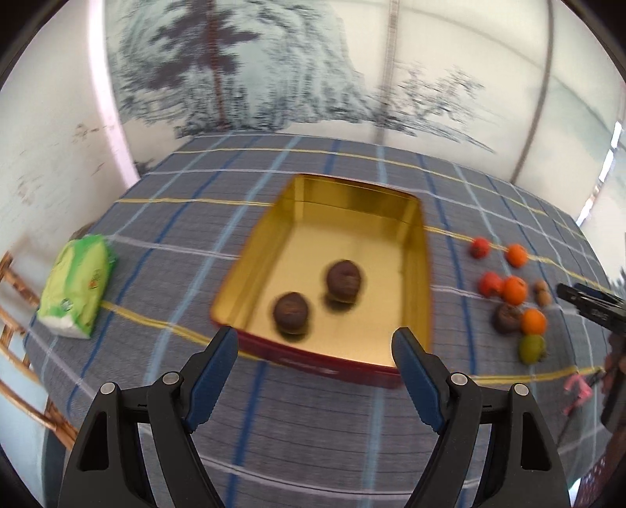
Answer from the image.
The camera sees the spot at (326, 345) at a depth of 21.3 centimeters.
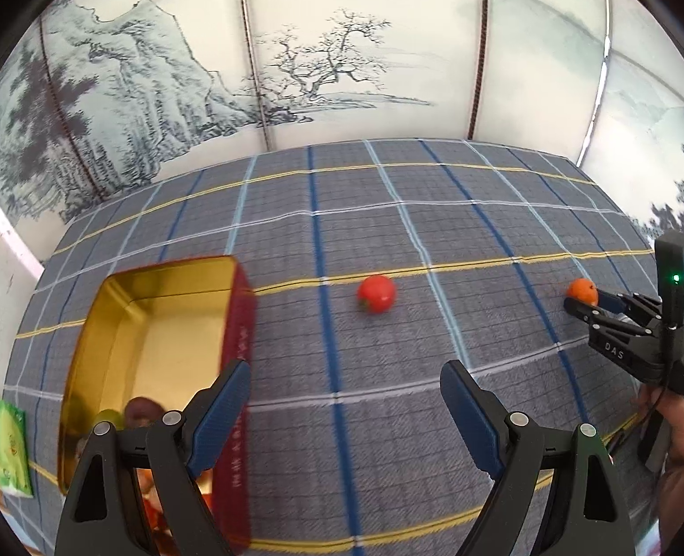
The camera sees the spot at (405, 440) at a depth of 16.1 centimeters.
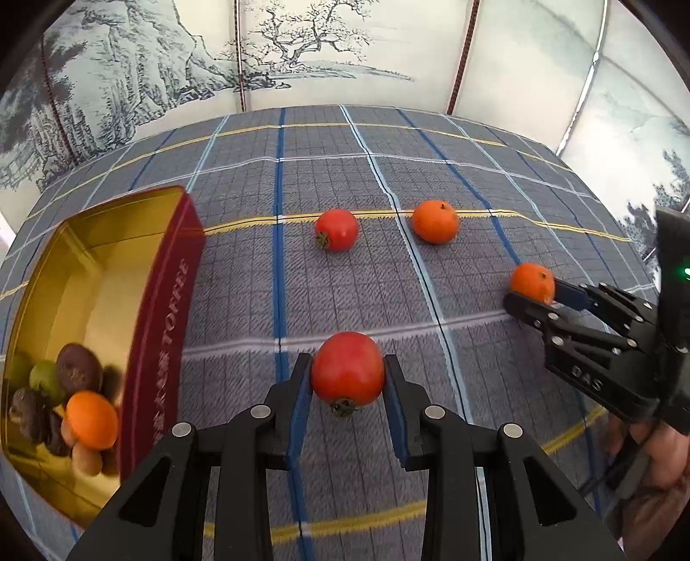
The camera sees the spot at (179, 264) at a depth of 14.9 centimeters.
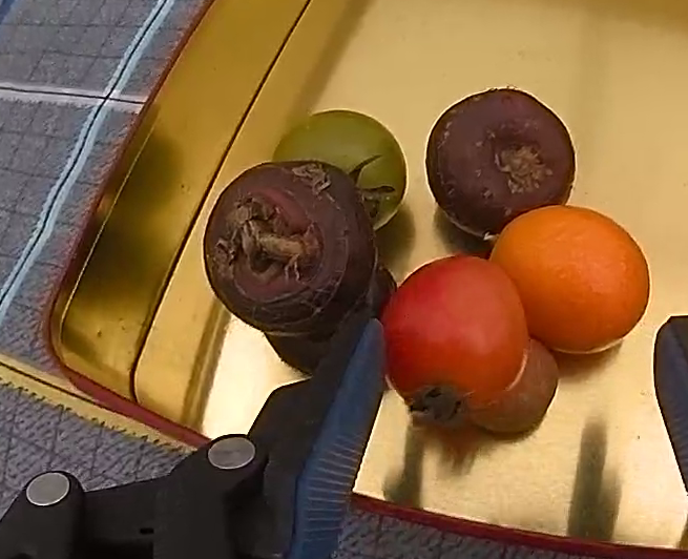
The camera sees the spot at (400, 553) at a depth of 15.9 centimeters.
